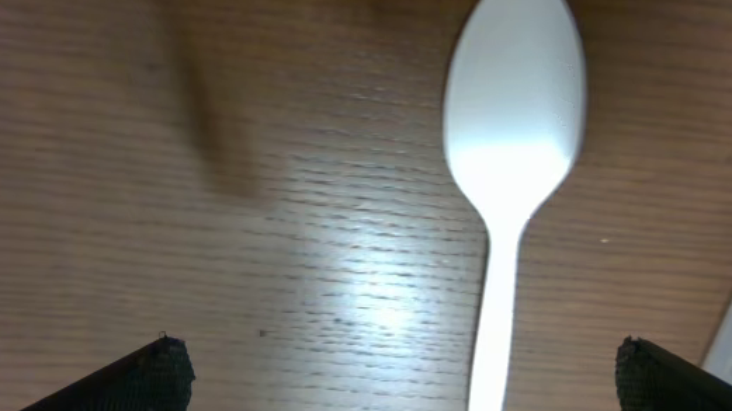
Give me the range from the camera to the surface at (661, 216). [cm] -> 13.4
camera to the white plastic spoon at (510, 132) distance pls
[cm] -> 12.2
Estimate the distance between the camera and the surface at (49, 338). [cm] -> 15.2
How far from the camera would you say the surface at (336, 162) is in cm? -> 12.7
The surface at (79, 185) nearer to the lens than the surface at (410, 6)? (Y/N) -> N
How far from the surface at (336, 162) is the white plastic spoon at (510, 132) in cm? -> 4.8
What's the depth to the surface at (357, 153) in cm? -> 12.5
How far off is the surface at (188, 178) from whoever took this picture in cm? -> 12.9
